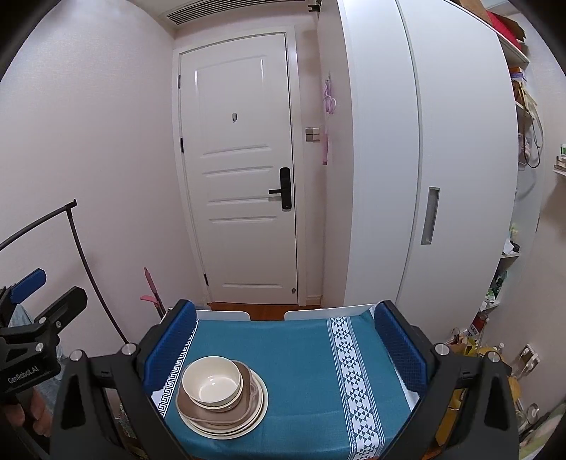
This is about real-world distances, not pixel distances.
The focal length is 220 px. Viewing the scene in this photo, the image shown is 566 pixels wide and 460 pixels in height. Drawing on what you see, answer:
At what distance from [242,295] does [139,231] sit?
1076 millimetres

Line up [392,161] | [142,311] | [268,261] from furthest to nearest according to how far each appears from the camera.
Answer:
1. [268,261]
2. [142,311]
3. [392,161]

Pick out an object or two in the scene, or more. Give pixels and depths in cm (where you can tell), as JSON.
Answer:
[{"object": "table", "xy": [304, 357], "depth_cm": 50.3}, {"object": "bowl", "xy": [212, 382]}]

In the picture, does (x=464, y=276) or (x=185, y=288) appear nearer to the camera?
(x=464, y=276)

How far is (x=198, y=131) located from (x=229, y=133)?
0.748ft

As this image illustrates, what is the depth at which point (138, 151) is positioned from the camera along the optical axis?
97.9 cm

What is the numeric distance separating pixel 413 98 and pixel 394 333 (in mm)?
676

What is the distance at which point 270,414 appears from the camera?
35.6 cm

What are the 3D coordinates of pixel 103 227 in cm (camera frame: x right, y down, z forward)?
(-85.0, -5.8, 77.1)

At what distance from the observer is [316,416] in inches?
13.62

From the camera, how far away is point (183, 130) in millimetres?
1296

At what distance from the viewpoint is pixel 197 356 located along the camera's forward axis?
50.7 cm

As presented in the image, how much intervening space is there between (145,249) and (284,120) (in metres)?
1.171

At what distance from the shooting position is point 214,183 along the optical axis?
4.784 ft

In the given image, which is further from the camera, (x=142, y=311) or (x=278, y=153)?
(x=278, y=153)

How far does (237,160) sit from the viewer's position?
1383 millimetres

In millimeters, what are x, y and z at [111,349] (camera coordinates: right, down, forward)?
(-853, 546, 725)

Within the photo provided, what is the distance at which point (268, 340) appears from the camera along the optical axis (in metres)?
0.565
